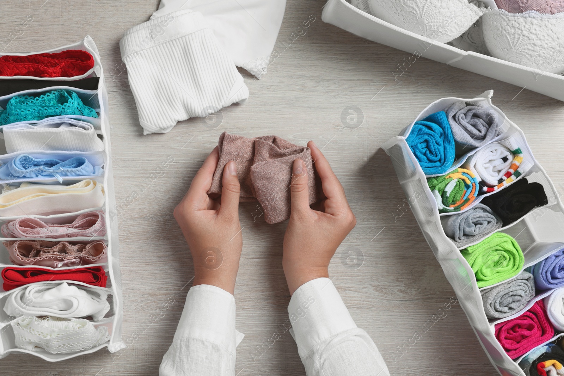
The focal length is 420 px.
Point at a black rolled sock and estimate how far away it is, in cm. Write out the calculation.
Pixel: (516, 200)
Edge pixels: (489, 208), (544, 191)
Apparent span = √((544 − 489)² + (208 − 191)²) = 58 px
Physical span ≈ 7.0 cm
Distance from the camera = focal length × physical span ÷ apparent span = 420 × 7.0 ÷ 58 = 50.7 cm
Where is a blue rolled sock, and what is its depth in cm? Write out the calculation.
Pixel: (433, 143)
Edge pixels: (430, 115), (436, 173)
Apparent span = √((436 − 430)² + (173 − 115)²) = 58 px
Physical span ≈ 7.2 cm
Distance from the camera = focal length × physical span ÷ apparent span = 420 × 7.2 ÷ 58 = 52.1 cm
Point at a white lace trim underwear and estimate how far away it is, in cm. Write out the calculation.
Pixel: (58, 302)
Edge pixels: (6, 301), (109, 303)
Apparent span = √((109 − 6)² + (303 − 301)²) = 103 px
Physical span ≈ 11.8 cm
Distance from the camera = focal length × physical span ÷ apparent span = 420 × 11.8 ÷ 103 = 48.1 cm
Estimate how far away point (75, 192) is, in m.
0.492
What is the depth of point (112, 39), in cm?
59.2
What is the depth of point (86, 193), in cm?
49.0
